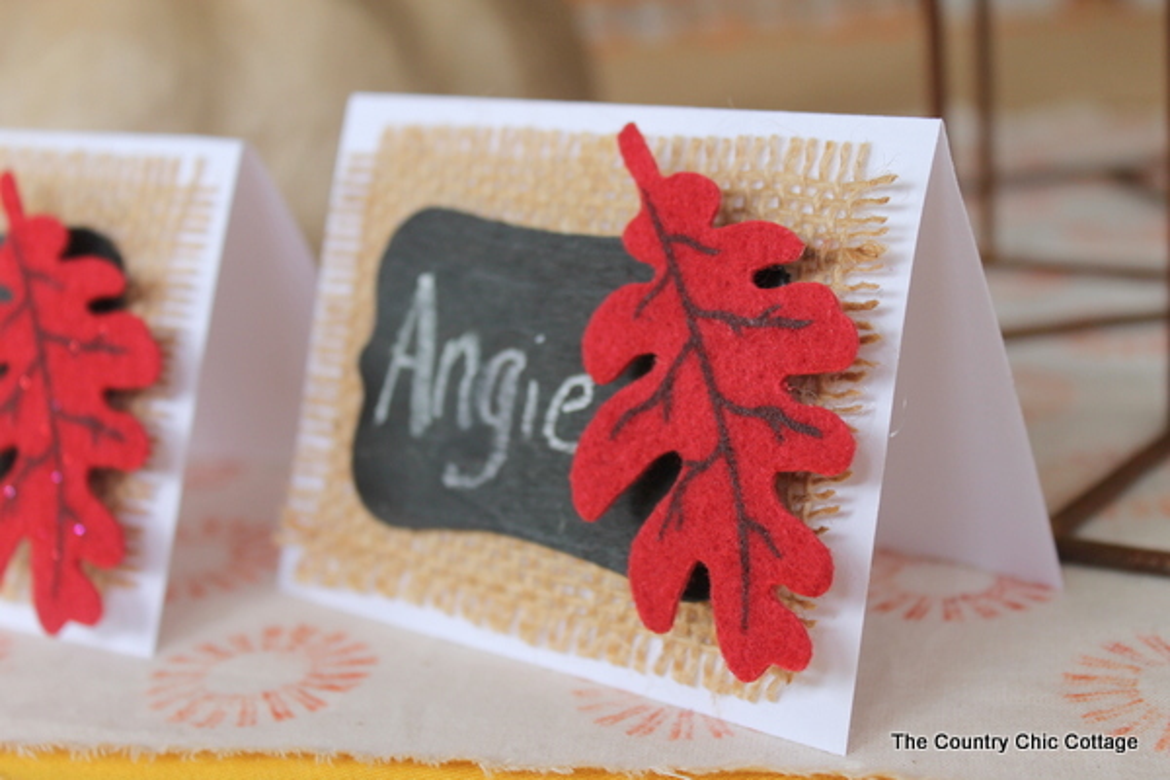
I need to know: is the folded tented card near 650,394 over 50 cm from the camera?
no
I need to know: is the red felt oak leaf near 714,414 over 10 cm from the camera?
yes
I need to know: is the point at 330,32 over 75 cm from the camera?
no
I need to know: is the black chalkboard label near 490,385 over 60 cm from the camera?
no
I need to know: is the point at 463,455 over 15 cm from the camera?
yes
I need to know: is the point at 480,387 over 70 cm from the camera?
no
